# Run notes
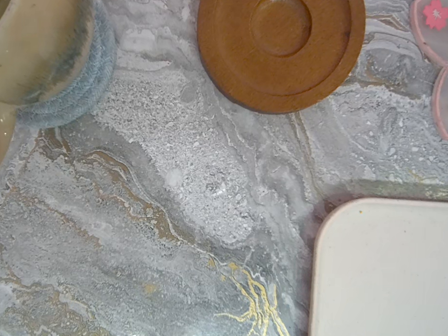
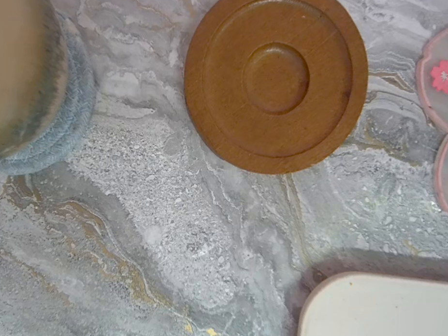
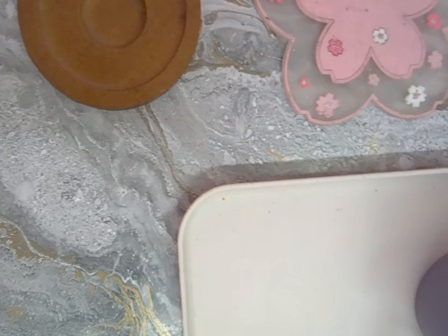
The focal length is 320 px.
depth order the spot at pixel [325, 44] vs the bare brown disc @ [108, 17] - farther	the spot at pixel [325, 44]
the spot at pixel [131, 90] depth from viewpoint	20 cm
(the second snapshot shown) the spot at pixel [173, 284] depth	21 cm
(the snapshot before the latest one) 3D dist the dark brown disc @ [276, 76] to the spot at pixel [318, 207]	8 cm
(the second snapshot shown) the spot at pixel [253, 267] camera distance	21 cm
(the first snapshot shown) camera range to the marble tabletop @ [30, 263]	22 cm
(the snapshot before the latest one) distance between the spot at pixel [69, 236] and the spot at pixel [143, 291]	6 cm
